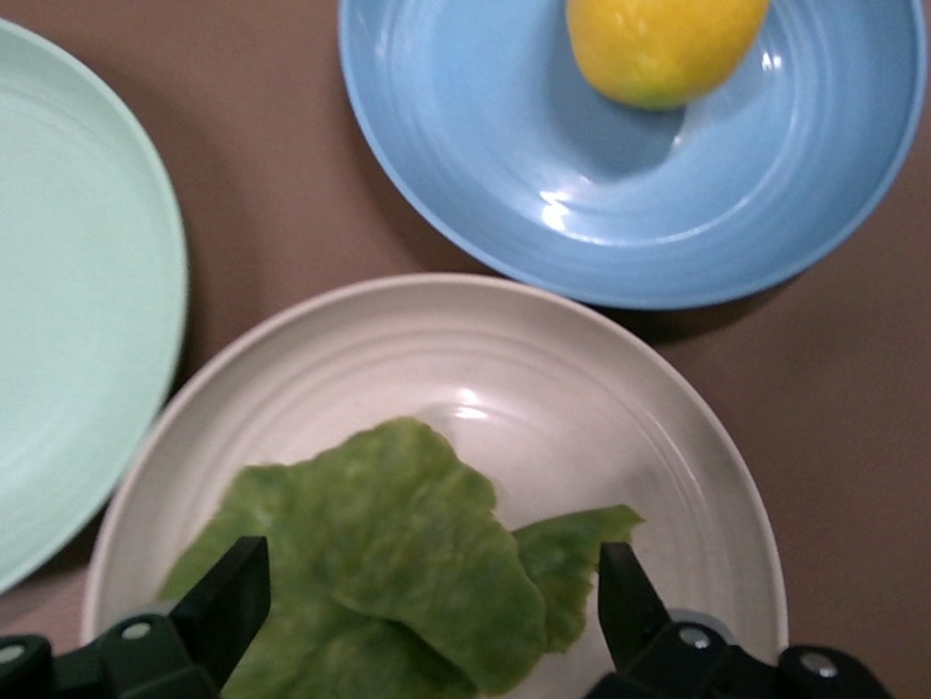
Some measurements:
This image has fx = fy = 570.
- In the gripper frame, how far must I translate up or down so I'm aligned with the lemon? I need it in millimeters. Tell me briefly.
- 148 mm up.
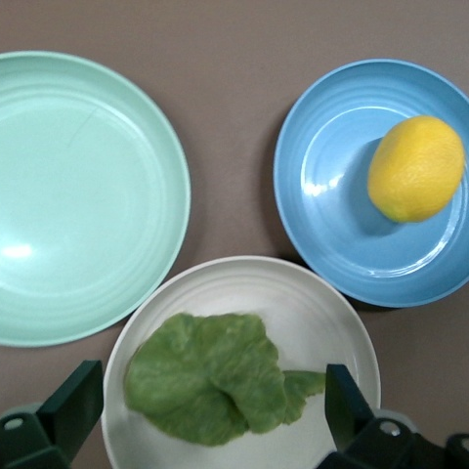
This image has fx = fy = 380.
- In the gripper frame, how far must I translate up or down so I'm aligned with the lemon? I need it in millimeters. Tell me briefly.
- 107 mm up.
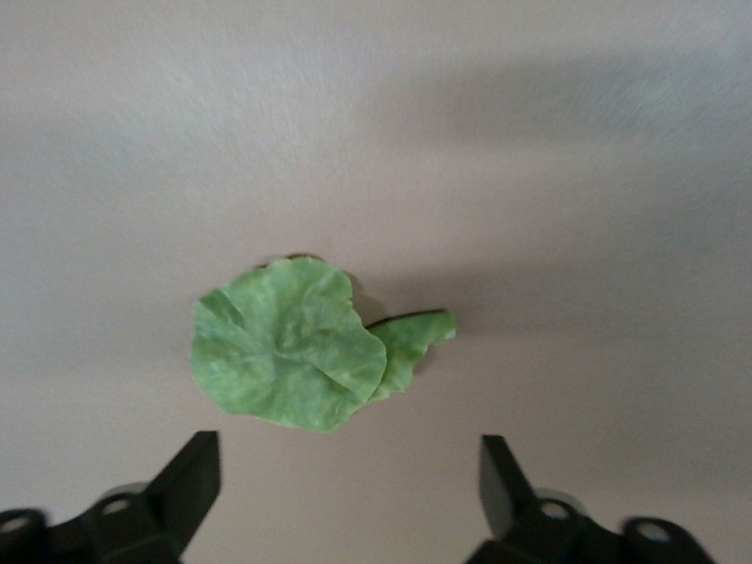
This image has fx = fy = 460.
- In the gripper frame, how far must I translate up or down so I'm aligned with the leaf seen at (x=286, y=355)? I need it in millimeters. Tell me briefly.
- 17 mm up.
